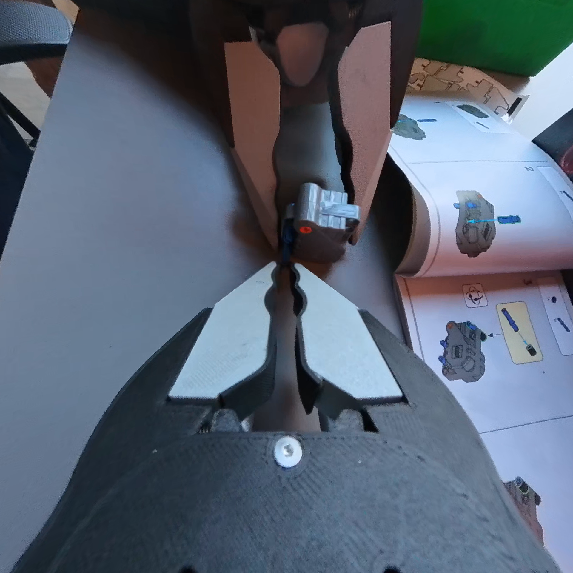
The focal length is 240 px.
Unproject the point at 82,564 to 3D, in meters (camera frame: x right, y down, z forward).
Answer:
(-0.031, 0.042, 0.037)

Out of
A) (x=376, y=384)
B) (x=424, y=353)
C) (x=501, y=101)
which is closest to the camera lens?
(x=376, y=384)

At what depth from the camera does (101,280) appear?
0.15m

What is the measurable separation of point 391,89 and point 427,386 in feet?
0.43

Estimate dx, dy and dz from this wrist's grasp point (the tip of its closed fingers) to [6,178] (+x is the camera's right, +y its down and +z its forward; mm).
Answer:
(-217, -70, 34)

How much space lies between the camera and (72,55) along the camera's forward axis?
193 mm

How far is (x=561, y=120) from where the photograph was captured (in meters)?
0.17

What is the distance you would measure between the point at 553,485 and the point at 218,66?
0.936 feet

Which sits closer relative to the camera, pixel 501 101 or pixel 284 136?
pixel 284 136

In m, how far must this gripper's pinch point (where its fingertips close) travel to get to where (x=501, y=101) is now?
0.27

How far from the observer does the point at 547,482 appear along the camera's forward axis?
0.14 meters

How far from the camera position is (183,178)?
0.568 ft

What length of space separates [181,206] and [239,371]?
0.14 m

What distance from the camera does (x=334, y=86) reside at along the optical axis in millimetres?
115

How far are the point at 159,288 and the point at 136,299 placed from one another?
1.4cm

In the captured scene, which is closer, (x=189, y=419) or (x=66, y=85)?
(x=189, y=419)

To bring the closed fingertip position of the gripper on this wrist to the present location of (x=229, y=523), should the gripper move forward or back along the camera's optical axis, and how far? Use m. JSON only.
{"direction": "back", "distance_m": 0.112}

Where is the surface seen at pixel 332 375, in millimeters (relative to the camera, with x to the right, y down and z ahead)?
(13, 26, 70)

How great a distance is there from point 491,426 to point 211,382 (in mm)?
173

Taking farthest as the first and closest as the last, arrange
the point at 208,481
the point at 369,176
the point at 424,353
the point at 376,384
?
1. the point at 424,353
2. the point at 369,176
3. the point at 376,384
4. the point at 208,481

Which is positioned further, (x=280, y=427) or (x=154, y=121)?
(x=154, y=121)

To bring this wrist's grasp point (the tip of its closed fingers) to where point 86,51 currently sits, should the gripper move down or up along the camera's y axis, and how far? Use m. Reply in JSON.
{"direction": "up", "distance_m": 0.177}

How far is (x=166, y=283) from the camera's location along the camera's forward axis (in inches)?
5.95

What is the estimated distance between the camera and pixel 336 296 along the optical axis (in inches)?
4.08

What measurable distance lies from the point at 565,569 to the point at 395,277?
0.581ft

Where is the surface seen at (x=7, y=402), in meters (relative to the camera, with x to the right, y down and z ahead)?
(-0.145, 0.060, 0.125)

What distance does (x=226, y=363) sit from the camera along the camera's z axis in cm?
7.3
